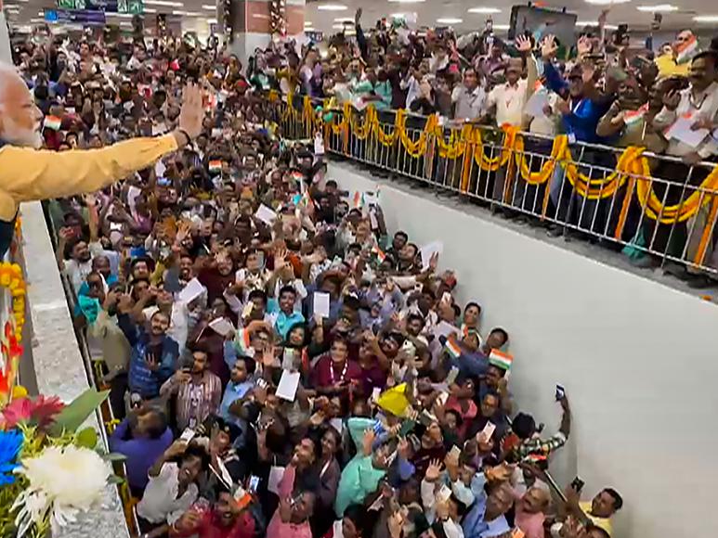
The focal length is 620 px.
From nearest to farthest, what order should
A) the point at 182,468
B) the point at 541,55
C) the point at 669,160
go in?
the point at 182,468 < the point at 669,160 < the point at 541,55

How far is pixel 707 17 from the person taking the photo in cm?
1456

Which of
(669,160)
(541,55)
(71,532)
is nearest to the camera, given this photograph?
(71,532)

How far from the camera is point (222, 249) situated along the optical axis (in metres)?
4.70

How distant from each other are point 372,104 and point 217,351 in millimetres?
4619

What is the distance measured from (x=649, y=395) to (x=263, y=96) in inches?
309

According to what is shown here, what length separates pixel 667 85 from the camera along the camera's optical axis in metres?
4.54

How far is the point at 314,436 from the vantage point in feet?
11.8

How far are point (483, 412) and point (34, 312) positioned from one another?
321 cm

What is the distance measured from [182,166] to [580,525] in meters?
5.15

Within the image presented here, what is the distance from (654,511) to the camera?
441cm

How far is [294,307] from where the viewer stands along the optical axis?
4524 millimetres

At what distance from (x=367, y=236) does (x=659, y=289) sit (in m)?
2.66

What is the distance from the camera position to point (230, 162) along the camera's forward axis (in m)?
7.13

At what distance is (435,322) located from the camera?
509 centimetres

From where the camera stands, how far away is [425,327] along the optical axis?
4.93 meters

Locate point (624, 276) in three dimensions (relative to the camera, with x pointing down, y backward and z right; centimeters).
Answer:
(5, -459, 187)

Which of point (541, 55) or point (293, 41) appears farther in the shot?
point (293, 41)

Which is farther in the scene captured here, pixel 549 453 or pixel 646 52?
pixel 646 52

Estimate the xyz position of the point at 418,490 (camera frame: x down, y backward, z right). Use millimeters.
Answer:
(1230, -3533, 322)

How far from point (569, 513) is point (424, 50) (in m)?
6.53

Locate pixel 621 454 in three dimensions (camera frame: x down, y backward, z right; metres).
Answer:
(1.33, -4.67, 1.86)

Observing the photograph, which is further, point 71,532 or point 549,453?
point 549,453
